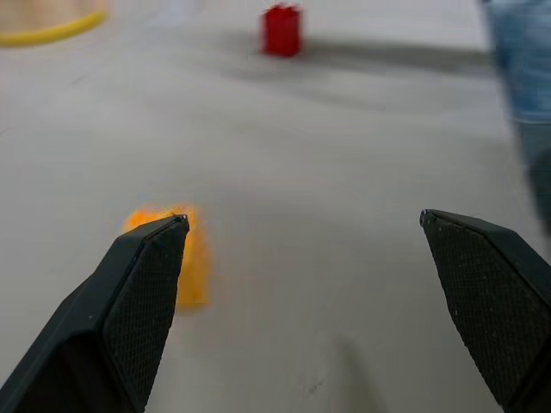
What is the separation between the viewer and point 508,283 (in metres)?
0.064

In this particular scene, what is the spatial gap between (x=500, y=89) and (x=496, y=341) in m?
0.305

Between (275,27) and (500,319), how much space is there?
1.094ft

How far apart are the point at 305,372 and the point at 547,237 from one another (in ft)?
0.484

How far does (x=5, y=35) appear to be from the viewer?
1.234 ft

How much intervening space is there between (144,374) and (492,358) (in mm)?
72

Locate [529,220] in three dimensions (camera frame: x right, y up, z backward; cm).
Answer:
(14.2, -0.7, -18.8)

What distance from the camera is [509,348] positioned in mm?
64

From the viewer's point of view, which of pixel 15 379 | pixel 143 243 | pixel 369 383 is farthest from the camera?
pixel 369 383

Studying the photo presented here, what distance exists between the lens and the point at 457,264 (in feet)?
0.272

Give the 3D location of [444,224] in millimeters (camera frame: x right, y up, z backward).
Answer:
(44, -4, -89)

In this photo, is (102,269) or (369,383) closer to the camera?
(102,269)

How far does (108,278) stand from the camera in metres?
0.064

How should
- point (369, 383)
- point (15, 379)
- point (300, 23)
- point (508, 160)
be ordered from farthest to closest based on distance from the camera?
point (300, 23)
point (508, 160)
point (369, 383)
point (15, 379)

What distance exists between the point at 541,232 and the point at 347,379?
0.135m

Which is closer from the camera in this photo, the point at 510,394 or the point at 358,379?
the point at 510,394

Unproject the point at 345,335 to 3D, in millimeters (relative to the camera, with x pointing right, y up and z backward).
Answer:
(30, -55, -145)

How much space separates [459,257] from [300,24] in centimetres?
31.9

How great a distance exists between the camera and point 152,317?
0.073 m

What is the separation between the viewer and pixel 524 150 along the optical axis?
23.9cm

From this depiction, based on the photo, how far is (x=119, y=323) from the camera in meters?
0.060

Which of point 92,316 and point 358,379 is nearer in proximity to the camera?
point 92,316

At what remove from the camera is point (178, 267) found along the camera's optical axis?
95mm
